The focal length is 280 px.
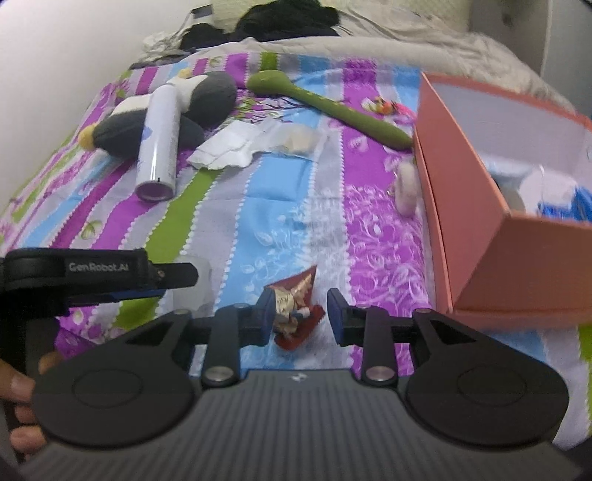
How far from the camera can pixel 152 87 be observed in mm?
666

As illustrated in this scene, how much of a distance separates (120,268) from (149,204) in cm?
24.5

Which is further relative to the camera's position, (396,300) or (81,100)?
(81,100)

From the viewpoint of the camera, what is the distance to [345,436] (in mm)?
38

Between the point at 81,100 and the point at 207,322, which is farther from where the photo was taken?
the point at 81,100

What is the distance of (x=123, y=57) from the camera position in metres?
1.206

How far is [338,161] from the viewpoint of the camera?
370mm

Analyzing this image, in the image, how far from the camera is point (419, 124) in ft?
1.112

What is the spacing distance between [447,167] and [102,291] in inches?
10.31

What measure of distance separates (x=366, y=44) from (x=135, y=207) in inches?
25.63

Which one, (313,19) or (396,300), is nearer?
(396,300)

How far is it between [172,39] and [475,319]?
206.4cm

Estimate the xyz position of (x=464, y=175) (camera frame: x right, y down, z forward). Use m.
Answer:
(0.113, -0.037, 0.163)

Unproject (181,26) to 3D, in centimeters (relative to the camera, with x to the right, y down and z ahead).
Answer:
(-84.9, -145.6, 143.8)

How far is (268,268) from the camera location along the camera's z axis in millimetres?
250

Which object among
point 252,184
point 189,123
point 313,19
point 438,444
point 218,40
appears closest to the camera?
point 438,444

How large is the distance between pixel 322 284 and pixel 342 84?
0.507 m

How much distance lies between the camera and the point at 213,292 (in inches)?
9.21

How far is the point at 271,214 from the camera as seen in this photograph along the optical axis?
299 millimetres

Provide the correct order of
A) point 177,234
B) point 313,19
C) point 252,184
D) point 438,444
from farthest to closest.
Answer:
point 313,19 > point 252,184 > point 177,234 > point 438,444

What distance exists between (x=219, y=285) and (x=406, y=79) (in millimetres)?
591

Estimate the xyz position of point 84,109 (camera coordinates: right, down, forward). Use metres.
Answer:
(-1.148, -0.635, 1.025)

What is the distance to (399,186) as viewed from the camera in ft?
0.924
